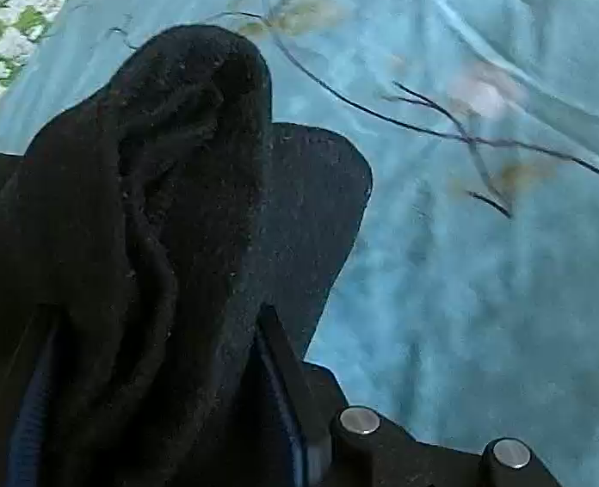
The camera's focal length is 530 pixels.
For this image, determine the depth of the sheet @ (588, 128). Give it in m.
About 0.150 m
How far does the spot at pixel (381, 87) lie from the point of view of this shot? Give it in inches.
About 8.5 in
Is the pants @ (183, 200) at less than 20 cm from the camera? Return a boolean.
True
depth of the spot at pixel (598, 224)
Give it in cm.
About 13.5 cm
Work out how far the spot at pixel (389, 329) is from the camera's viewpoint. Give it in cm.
About 16.4 cm
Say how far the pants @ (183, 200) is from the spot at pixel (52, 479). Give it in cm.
About 6.2 cm
